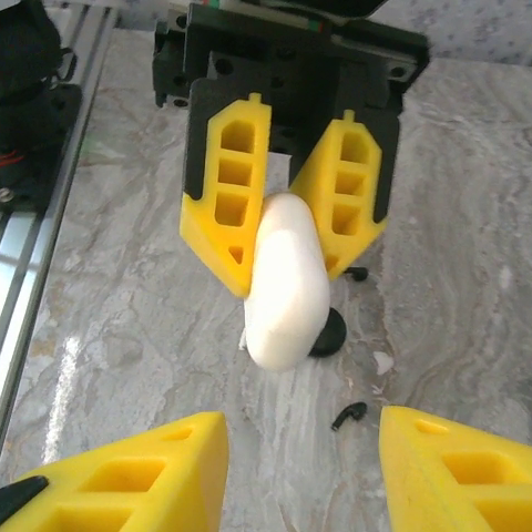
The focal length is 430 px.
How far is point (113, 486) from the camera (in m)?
0.071
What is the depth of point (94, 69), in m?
0.562
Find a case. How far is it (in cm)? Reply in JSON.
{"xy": [287, 284], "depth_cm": 12.3}
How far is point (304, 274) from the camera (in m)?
0.125
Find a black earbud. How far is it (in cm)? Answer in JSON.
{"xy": [349, 415], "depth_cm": 34.5}
